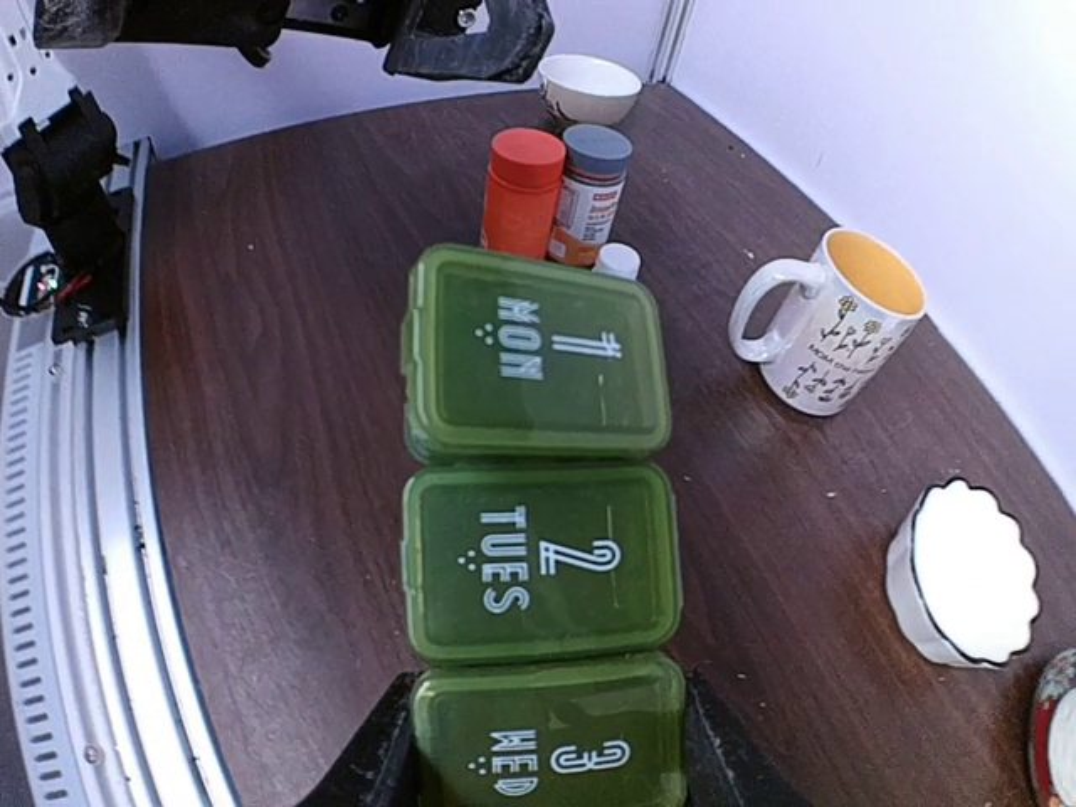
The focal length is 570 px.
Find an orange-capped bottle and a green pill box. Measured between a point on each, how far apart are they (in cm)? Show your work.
Orange-capped bottle: pixel (528, 155), depth: about 35.9 cm
Green pill box: pixel (574, 735), depth: about 6.9 cm
Difference across the image: about 21.0 cm
Depth difference = 35.9 - 6.9 = 29.0 cm
Total distance = sqrt(difference across the image^2 + depth difference^2) = sqrt(21.0^2 + 29.0^2) = 35.8 cm
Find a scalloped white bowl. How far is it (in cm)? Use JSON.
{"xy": [962, 570], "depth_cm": 33.4}
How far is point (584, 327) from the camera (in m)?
0.082
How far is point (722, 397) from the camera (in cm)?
40.2
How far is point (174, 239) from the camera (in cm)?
41.4
